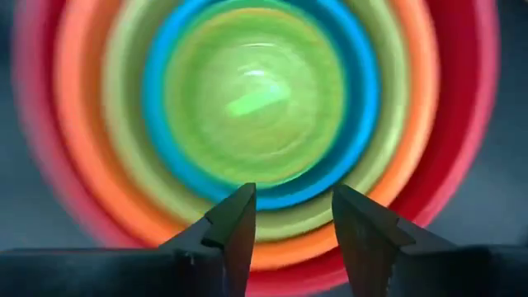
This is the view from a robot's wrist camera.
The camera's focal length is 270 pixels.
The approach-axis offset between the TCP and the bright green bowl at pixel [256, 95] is 0.11 metres.
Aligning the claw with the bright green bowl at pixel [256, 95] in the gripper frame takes 0.02 metres left and 0.02 metres up.
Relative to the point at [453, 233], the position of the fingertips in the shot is higher.
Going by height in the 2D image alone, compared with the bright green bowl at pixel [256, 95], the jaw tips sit lower.
